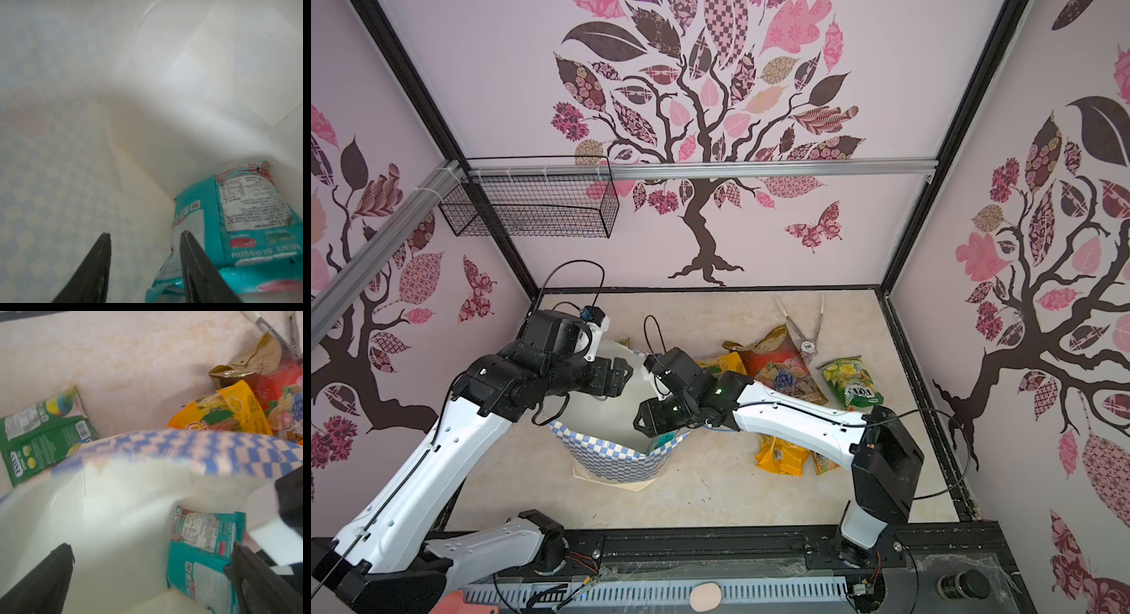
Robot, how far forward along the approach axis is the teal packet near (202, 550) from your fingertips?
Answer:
11.7 cm
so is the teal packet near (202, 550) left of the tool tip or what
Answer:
no
